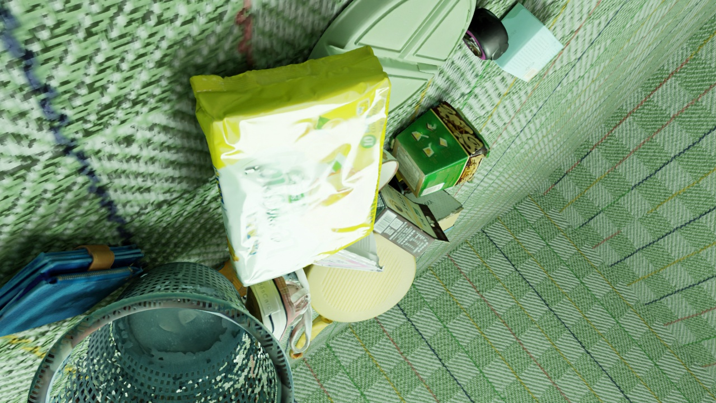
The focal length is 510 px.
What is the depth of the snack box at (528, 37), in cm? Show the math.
Edge pixels: (500, 19), (546, 64)
Actual size parallel to the image plane ≈ 9.3 cm
Size in pixels = sqrt((546 - 500)^2 + (64 - 19)^2) = 64 px
Distance = focal length * actual size / size in pixels = 510 * 9.3 / 64 = 74.1 cm
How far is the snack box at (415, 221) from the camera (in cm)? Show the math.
Edge pixels: (377, 198), (448, 241)
Actual size parallel to the image plane ≈ 12.7 cm
Size in pixels = sqrt((448 - 377)^2 + (241 - 198)^2) = 83 px
Distance = focal length * actual size / size in pixels = 510 * 12.7 / 83 = 78.0 cm
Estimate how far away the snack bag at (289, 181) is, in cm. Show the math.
Edge pixels: (283, 65), (318, 260)
Actual size parallel to the image plane ≈ 18.7 cm
Size in pixels = sqrt((318 - 283)^2 + (260 - 65)^2) = 198 px
Distance = focal length * actual size / size in pixels = 510 * 18.7 / 198 = 48.2 cm
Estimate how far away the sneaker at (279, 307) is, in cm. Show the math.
Edge pixels: (297, 270), (297, 356)
Actual size parallel to the image plane ≈ 11.5 cm
Size in pixels = 356 - 270 = 86 px
Distance = focal length * actual size / size in pixels = 510 * 11.5 / 86 = 68.2 cm
